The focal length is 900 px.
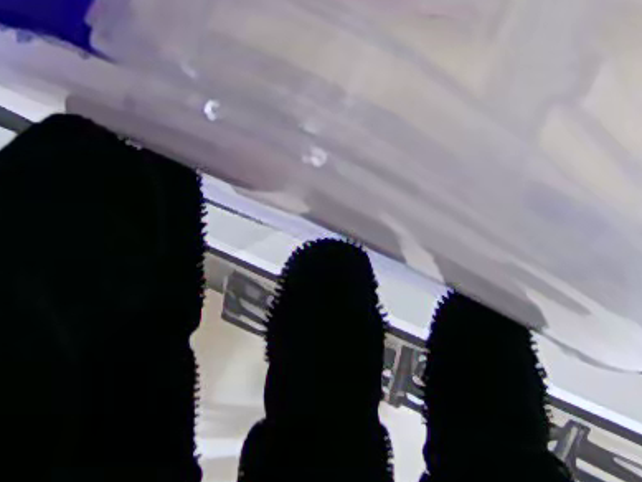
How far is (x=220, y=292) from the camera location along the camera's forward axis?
2.082 feet

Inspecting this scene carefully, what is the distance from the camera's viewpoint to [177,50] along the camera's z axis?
0.081m

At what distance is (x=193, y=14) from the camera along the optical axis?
8.1cm

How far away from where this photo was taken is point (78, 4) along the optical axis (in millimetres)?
81

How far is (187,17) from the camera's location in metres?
0.081

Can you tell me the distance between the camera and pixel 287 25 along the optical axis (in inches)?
3.27

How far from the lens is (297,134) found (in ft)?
0.276

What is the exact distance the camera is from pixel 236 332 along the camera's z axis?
0.629 metres
